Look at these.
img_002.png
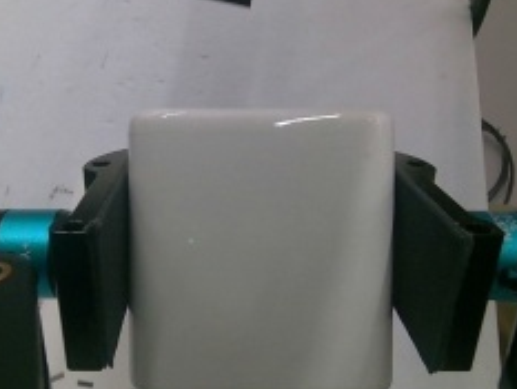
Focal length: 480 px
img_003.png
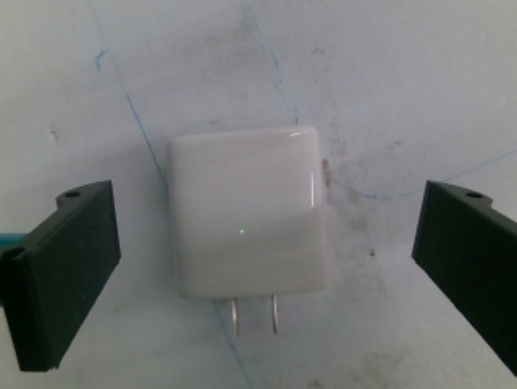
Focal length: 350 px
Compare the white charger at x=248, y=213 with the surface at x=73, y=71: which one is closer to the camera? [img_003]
Depth-wise, of the white charger at x=248, y=213 and the surface at x=73, y=71, the nearer is the white charger at x=248, y=213.

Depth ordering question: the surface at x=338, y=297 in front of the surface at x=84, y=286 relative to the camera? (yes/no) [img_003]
no

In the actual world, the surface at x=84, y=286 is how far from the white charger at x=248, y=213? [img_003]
In the real scene, the surface at x=84, y=286 and the white charger at x=248, y=213 are separated by 4.7 cm, point to point.

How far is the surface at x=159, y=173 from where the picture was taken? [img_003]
The surface at x=159, y=173 lies at roughly 13.1 cm from the camera.

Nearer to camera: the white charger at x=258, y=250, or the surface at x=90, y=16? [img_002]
Between the white charger at x=258, y=250 and the surface at x=90, y=16, the one that comes first in depth is the white charger at x=258, y=250.

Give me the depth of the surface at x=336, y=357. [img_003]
The surface at x=336, y=357 is at a depth of 13.1 cm.

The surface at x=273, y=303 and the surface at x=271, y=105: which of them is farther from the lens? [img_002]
Between the surface at x=273, y=303 and the surface at x=271, y=105, the object deeper in the scene is the surface at x=271, y=105.

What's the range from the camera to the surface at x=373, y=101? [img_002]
The image puts the surface at x=373, y=101 at a depth of 29.7 cm.

